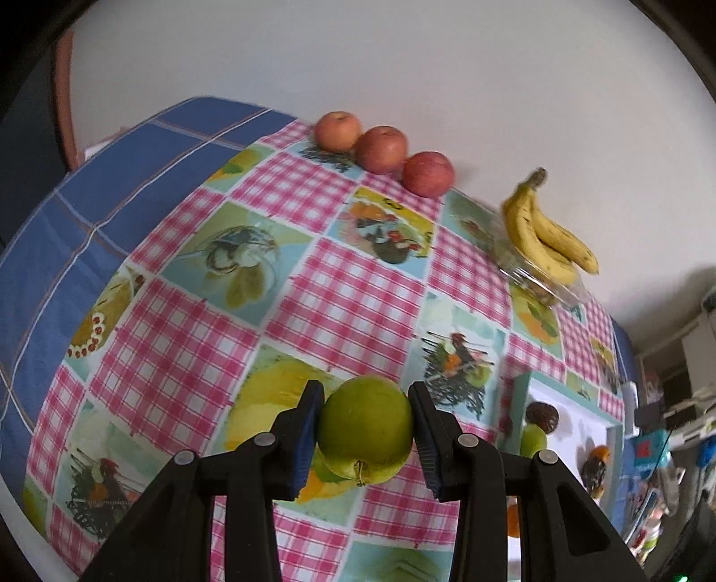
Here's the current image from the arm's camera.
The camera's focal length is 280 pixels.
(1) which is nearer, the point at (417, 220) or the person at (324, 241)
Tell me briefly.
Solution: I can't see the person here.
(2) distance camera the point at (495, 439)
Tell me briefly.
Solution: Roughly 8.9 inches.
